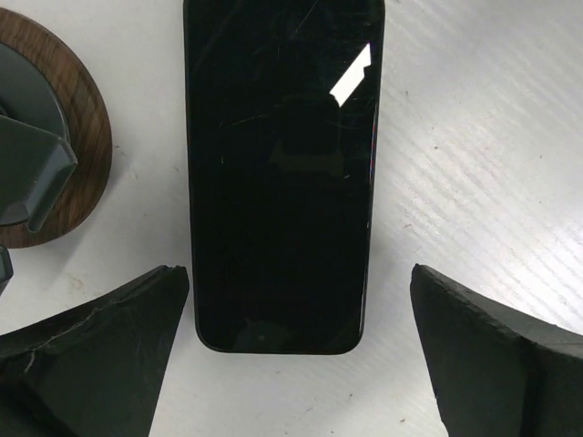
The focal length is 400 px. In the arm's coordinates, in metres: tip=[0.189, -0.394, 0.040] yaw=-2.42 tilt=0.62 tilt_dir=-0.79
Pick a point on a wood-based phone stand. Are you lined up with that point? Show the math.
Wood-based phone stand: at (17, 146)
Going straight down, the gripper lands at: (297, 259)
Gap right in the image: about -0.075 m
Gap up in the image: about 0.048 m
Image right, in the arm's axes = (cos(yaw), sin(yaw)) = (cos(-2.42), sin(-2.42)) = (-0.751, -0.661)
Image up, in the arm's axes = (-sin(yaw), cos(yaw)) = (0.661, -0.751)
Move = gap right * image right + gap up * image up = -0.075 * (-0.751, -0.661) + 0.048 * (0.661, -0.751) = (0.088, 0.014) m
Target = tip + move = (0.189, -0.394) + (0.088, 0.014) = (0.277, -0.380) m
Length of the move = sqrt(0.088^2 + 0.014^2) = 0.089 m
Lined up (within 0.02 m)? 0.089 >= 0.02, so no
